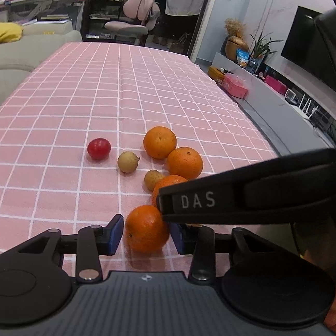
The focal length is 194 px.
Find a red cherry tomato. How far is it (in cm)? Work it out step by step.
Pixel: (99, 148)
Edge pixels: (86, 149), (110, 149)
Size in pixels = 110 - 86 = 24 px
Real size ≈ 3.1 cm
Distance from the camera = focal length × real size / size in pixels = 194 × 3.1 / 24 = 25.1 cm
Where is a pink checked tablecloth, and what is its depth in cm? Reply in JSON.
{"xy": [119, 85], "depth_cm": 42.2}
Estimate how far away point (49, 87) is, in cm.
36.9
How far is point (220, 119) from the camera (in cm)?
40.8
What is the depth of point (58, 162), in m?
0.232
